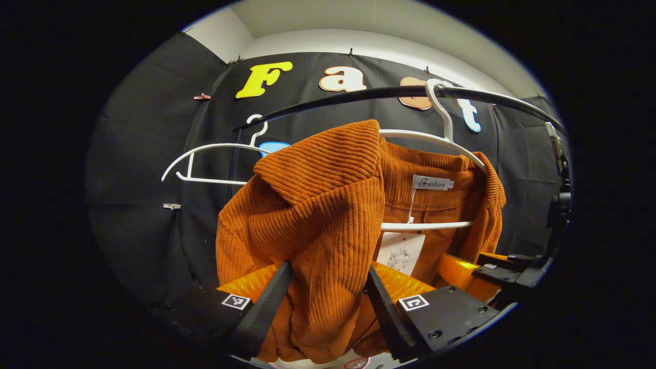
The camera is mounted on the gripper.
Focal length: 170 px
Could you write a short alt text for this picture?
A fisheye view of a robot gripper reaching toward a rust-orange garment on a white hanger.
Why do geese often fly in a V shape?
Flying in a V lets each goose save energy by using the lift from the bird ahead.
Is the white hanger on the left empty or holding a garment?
Empty
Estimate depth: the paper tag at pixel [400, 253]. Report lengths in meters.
0.135 m.
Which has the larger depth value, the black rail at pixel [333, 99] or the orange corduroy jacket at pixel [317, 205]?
The black rail.
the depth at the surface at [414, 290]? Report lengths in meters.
0.068 m.
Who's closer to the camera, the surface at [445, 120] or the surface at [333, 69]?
The surface at [445, 120].
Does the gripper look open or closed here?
Open
